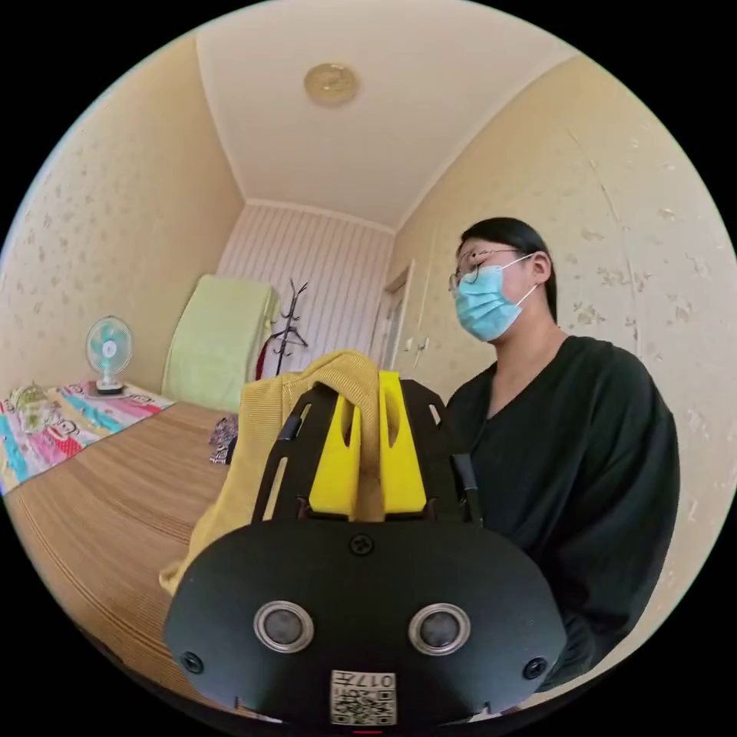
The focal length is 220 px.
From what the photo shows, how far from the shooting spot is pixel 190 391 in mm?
1802

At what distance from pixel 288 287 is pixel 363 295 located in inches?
40.33

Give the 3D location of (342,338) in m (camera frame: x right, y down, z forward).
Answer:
(-0.370, -0.508, 2.840)

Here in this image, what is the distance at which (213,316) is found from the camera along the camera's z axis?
1909mm

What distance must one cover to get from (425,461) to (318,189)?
10.662 feet

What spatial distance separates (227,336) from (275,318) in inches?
26.61

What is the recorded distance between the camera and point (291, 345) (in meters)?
2.56

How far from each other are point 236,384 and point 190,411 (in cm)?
97.0

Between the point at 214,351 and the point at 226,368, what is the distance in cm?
23.0

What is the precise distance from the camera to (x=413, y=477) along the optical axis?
70mm

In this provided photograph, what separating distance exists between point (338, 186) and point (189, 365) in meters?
2.71

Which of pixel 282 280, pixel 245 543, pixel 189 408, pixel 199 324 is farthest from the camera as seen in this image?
pixel 282 280

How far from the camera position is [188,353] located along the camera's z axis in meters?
1.79

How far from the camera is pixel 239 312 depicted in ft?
6.64

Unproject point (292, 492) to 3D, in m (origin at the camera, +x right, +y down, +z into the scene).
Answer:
(-0.026, 0.038, 0.063)

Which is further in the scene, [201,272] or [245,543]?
[201,272]

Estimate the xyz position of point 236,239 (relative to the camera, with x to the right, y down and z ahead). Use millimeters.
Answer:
(-1832, -1856, 2271)

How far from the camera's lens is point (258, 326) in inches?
84.50

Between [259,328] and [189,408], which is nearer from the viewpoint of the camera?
[189,408]

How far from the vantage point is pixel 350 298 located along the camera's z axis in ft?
9.33

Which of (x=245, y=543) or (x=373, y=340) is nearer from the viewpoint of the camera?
(x=245, y=543)

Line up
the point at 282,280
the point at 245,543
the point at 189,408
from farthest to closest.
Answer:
the point at 282,280 → the point at 189,408 → the point at 245,543

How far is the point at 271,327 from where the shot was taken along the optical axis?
2.49 meters
